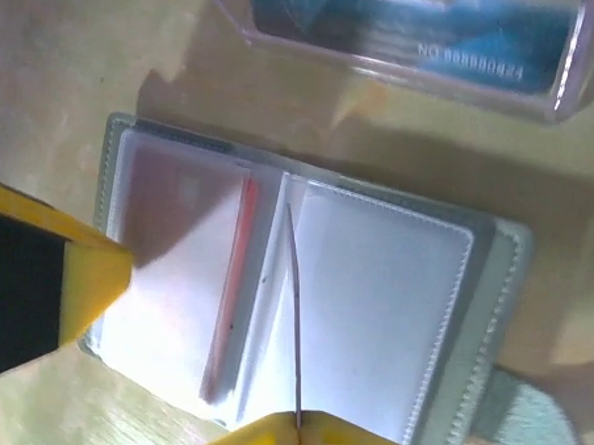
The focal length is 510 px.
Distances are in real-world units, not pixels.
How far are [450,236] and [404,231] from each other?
0.51 inches

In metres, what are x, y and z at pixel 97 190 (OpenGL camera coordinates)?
(-0.084, 0.013, -0.215)

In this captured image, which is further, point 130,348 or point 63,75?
point 63,75

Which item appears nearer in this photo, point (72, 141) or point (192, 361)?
point (192, 361)

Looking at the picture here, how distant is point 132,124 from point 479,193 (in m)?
0.132

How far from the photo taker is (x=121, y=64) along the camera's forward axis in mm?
205

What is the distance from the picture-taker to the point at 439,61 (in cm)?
13.5

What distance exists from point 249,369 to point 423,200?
8.2 cm

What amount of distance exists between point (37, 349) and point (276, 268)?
0.078 metres

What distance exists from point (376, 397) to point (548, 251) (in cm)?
6.5

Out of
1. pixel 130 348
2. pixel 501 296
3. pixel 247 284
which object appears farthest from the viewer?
pixel 130 348

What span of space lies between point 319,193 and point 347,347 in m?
0.048

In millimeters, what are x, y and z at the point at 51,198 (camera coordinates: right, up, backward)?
(-112, 11, -232)

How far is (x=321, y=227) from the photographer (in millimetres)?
159

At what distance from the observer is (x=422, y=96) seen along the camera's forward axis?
15.0cm

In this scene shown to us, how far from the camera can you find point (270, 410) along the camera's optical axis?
173 millimetres

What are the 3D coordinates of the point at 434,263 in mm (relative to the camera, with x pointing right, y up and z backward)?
(38, -11, -143)

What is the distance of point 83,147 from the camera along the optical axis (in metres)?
0.220

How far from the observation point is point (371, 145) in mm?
158

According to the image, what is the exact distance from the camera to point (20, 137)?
0.787ft

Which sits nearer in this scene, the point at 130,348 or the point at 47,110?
the point at 130,348

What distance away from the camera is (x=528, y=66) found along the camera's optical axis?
0.122m

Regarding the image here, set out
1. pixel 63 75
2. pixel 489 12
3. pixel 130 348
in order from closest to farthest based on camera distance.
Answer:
pixel 489 12
pixel 130 348
pixel 63 75
